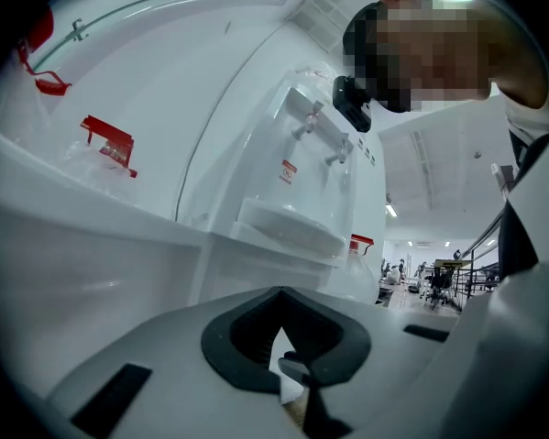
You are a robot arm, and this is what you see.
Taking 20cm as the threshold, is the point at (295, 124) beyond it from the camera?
yes
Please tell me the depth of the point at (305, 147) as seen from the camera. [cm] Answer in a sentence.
In this image, the depth of the point at (305, 147) is roughly 28.9cm.
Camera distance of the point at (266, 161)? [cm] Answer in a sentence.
The camera sees the point at (266, 161) at a depth of 23.0cm.
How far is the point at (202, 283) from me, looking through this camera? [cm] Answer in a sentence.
The point at (202, 283) appears at a camera distance of 17.4cm.
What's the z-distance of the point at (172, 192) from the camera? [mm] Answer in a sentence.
The estimated depth of the point at (172, 192) from the camera is 337mm.
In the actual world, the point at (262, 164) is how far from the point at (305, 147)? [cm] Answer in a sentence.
The real-world distance between the point at (262, 164) and the point at (305, 147) is approximately 13.3cm.
